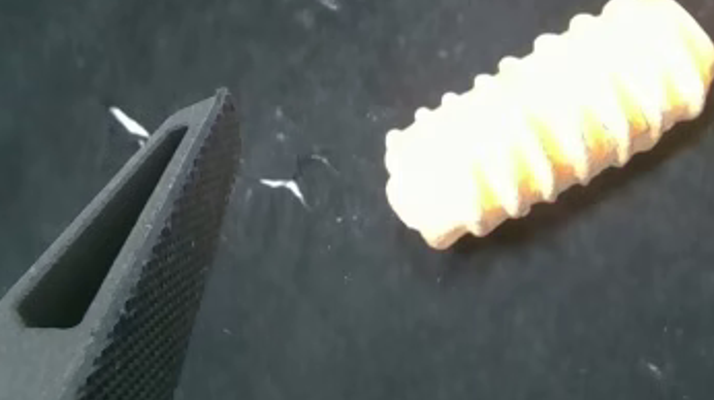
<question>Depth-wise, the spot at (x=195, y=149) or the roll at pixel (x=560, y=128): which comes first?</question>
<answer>The spot at (x=195, y=149).</answer>
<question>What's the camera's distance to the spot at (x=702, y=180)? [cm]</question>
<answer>26.0 centimetres.</answer>
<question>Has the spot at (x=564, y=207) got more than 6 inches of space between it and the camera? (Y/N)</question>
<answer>Y.</answer>
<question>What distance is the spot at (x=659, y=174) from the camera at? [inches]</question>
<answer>10.5 inches.</answer>
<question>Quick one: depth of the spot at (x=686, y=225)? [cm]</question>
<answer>25.4 centimetres.</answer>
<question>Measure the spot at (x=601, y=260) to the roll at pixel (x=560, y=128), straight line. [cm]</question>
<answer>5.5 centimetres.</answer>
